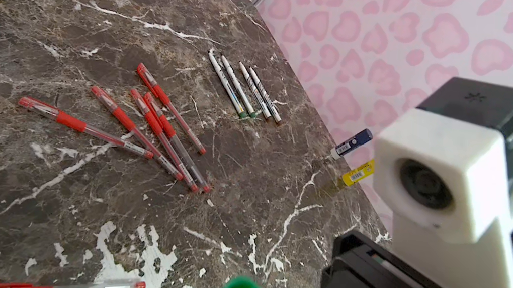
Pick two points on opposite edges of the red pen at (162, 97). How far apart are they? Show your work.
Real size ≈ 14.7 cm
Opposite edges: (138, 66), (204, 153)
Size in the image = √((204 - 138)² + (153 - 66)²) = 109 px
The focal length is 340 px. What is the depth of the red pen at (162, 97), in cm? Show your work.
Depth = focal length × real size / size in the image = 340 × 14.7 / 109 = 45.9 cm
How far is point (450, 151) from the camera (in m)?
0.097
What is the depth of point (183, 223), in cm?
40.4
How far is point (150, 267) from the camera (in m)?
0.350
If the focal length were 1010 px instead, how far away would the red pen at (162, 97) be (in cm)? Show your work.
Depth = focal length × real size / size in the image = 1010 × 14.7 / 109 = 136.2 cm
